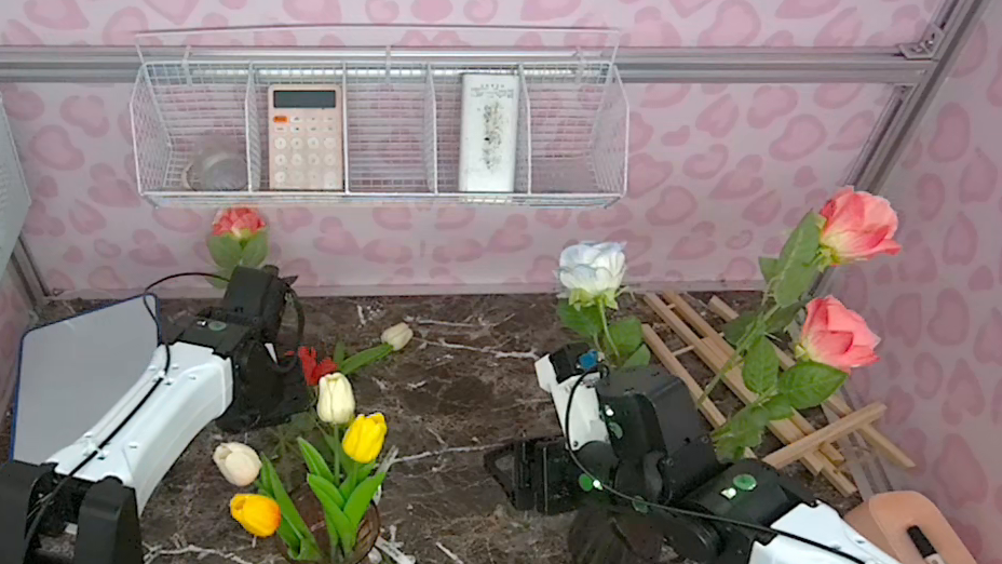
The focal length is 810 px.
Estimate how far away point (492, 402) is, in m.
1.105
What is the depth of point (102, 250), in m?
1.218
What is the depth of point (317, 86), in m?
0.957
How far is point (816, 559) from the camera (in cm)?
52.0
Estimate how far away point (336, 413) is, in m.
0.737
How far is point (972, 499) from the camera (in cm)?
95.3
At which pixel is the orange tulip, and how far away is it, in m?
(259, 515), 0.648 m
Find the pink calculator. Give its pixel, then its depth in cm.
(306, 144), 95.7 cm
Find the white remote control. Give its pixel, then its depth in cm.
(490, 103), 93.4 cm
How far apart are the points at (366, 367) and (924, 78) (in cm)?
77.8
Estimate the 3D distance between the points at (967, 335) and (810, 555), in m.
0.624
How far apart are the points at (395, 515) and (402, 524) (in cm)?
1.3
